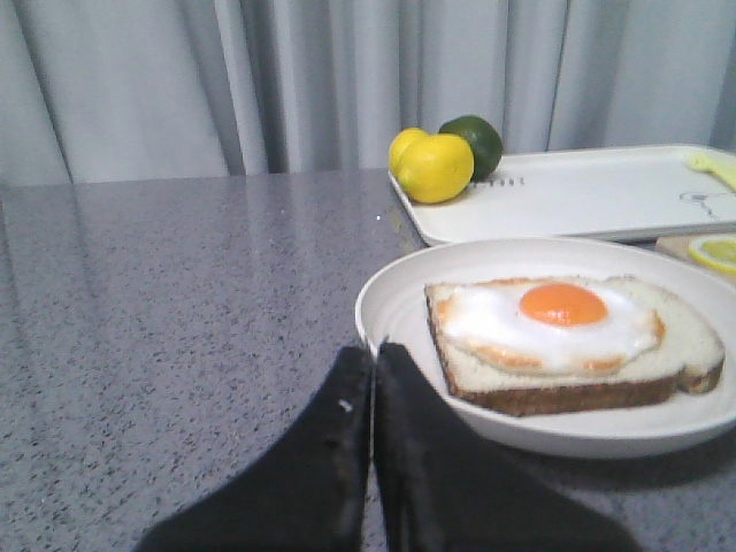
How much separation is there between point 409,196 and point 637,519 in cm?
38.4

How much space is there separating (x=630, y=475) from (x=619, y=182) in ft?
1.422

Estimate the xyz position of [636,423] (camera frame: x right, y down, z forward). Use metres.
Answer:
(0.112, 0.072, 0.238)

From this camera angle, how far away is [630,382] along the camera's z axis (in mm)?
242

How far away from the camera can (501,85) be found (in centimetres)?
68.4

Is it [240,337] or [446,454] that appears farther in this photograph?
[240,337]

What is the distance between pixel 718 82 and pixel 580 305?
592mm

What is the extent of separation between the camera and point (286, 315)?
34.8 centimetres

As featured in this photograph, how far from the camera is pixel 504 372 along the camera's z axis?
252 mm

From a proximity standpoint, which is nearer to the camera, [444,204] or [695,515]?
[695,515]

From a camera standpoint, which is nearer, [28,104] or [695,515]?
[695,515]

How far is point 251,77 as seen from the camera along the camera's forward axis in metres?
0.677

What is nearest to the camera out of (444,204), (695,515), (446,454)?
(446,454)

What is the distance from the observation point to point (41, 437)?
253 mm

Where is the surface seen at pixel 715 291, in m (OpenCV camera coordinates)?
(0.183, 0.022, 0.300)

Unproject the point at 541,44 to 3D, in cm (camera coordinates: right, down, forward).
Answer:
(20.2, -24.2, 66.6)

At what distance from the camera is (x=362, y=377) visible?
4.15 inches

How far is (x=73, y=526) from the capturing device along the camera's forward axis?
20.5 cm

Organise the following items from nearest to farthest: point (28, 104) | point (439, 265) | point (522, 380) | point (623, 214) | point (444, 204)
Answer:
point (522, 380) < point (439, 265) < point (623, 214) < point (444, 204) < point (28, 104)

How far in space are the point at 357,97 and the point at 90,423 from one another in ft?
1.740

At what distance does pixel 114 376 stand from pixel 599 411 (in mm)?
239

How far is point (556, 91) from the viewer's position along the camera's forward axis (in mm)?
699

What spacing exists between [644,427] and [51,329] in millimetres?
332
